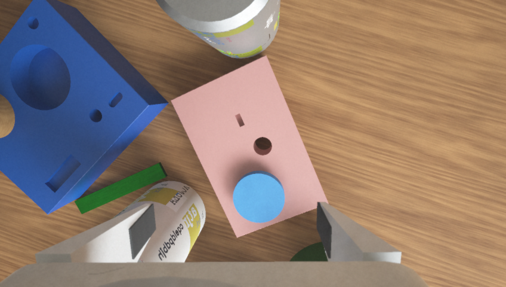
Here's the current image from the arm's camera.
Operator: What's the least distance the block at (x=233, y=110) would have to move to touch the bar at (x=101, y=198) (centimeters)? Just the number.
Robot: 4.5
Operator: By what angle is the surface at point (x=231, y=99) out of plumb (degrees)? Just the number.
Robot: 90
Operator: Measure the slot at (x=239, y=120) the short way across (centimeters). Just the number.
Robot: 0.5
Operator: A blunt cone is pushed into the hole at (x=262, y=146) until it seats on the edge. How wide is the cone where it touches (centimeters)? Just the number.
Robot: 1.6
